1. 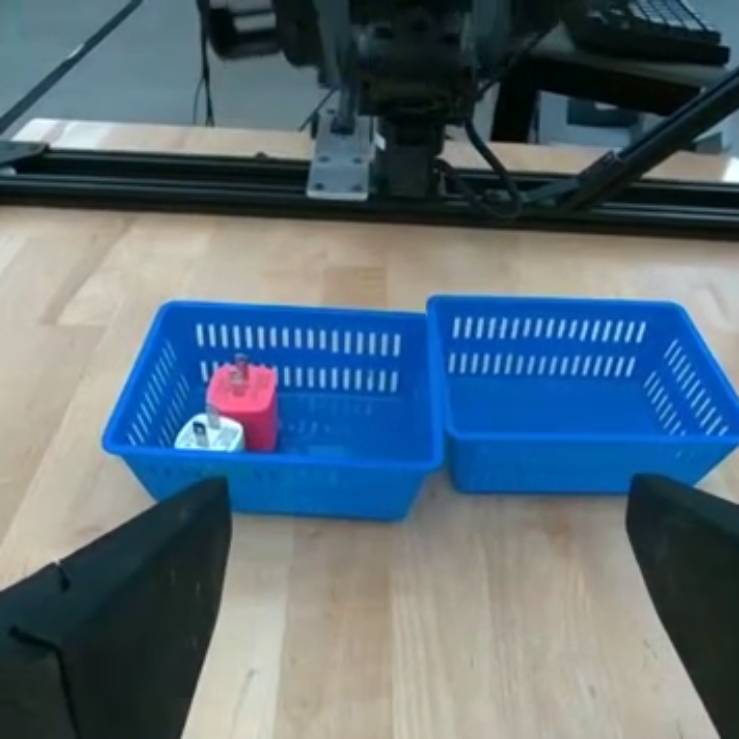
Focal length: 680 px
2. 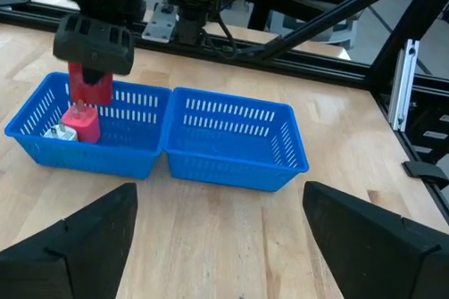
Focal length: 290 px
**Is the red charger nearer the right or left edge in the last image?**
left

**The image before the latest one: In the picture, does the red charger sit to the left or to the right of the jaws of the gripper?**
left

